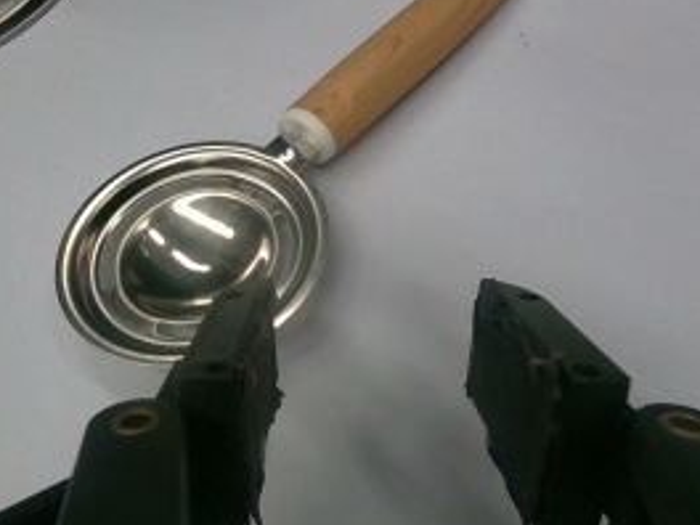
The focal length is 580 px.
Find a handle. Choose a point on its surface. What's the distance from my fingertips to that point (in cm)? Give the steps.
Where the fingertips would meet: at (362, 335), depth ≈ 11.2 cm
Handle: at (414, 43), depth ≈ 17.8 cm
Forward = object depth - fingertip depth = 17.8 - 11.2 = 6.6 cm
Right of the fingertips ≈ 2.1 cm
Down from the fingertips ≈ -8.6 cm
Straight-line distance = √(forward² + right² + down²) = √(6.6² + 2.1² + (-8.6)²) = 11.0 cm
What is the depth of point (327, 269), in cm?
16.3
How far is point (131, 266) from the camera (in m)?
0.157
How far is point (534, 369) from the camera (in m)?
0.077
